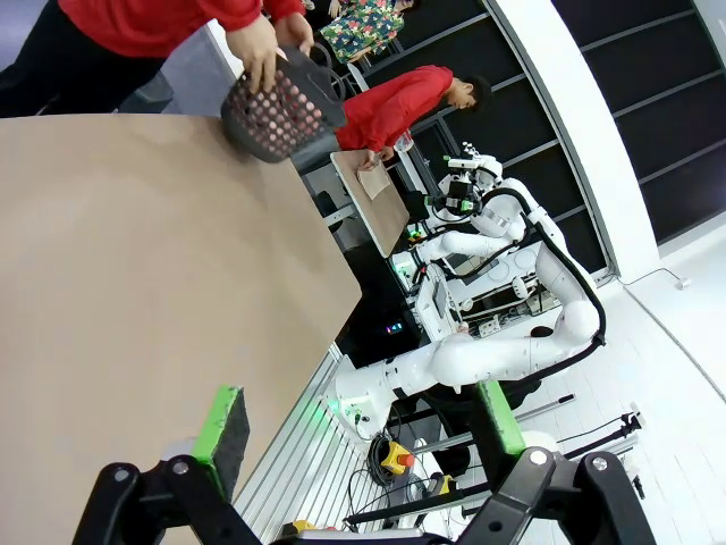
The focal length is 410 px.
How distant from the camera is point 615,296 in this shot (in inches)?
164.19

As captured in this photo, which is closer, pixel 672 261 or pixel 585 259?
pixel 672 261

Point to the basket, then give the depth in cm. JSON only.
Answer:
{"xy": [279, 109], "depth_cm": 77.5}

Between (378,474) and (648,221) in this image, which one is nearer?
(378,474)

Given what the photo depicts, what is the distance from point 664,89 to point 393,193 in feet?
12.28

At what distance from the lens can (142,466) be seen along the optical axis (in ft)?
1.28

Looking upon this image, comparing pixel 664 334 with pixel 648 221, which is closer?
pixel 664 334

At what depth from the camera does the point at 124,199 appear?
1.729 feet

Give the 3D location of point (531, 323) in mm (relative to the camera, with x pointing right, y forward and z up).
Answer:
(2022, 4624, -523)

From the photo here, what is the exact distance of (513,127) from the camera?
4350mm

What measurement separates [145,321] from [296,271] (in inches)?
18.14

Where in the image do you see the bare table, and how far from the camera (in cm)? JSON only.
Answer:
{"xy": [135, 283], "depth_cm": 49.8}

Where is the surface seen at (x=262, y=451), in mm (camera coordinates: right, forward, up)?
(-153, 583, -264)

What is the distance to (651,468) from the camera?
203.6 centimetres

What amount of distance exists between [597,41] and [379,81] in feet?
8.54

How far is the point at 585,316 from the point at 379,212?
155.3 centimetres

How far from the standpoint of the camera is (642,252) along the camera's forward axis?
420.7 cm

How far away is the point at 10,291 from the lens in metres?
0.32

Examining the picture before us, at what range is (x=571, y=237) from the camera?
15.246 feet
